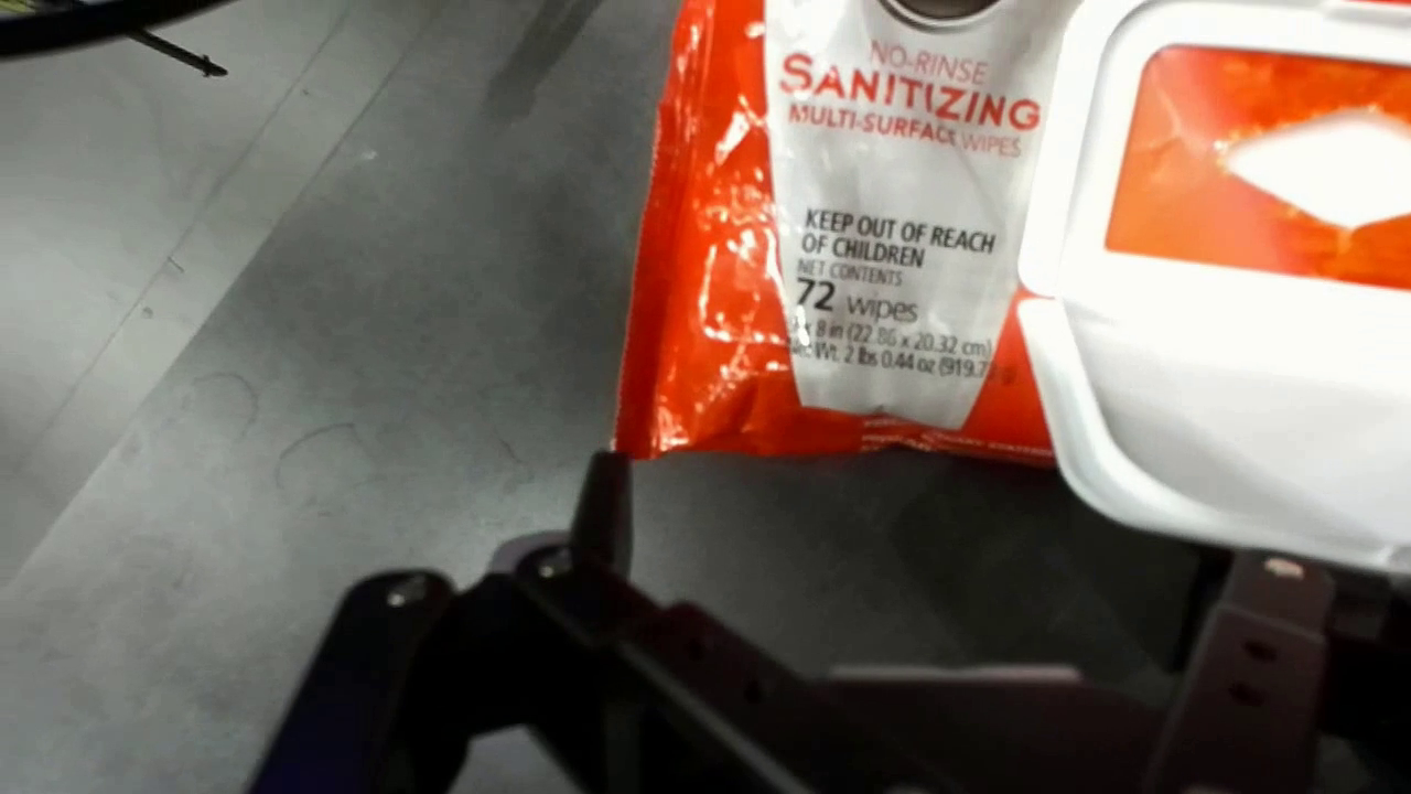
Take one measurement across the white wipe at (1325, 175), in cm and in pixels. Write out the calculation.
True span ~ 2.1 cm
Endpoints: (1312, 120), (1338, 225)
Span in the image = sqrt((1338 - 1312)**2 + (225 - 120)**2) = 108 px
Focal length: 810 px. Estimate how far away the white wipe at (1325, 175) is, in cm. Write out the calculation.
Distance from the camera = focal length * true span / span in the image = 810 * 2.1 / 108 = 15.8 cm
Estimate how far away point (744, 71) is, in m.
0.170
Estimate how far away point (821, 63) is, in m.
0.161
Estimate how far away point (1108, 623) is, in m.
0.211
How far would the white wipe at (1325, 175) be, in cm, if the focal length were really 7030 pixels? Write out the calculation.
Distance from the camera = focal length * true span / span in the image = 7030 * 2.1 / 108 = 136.7 cm
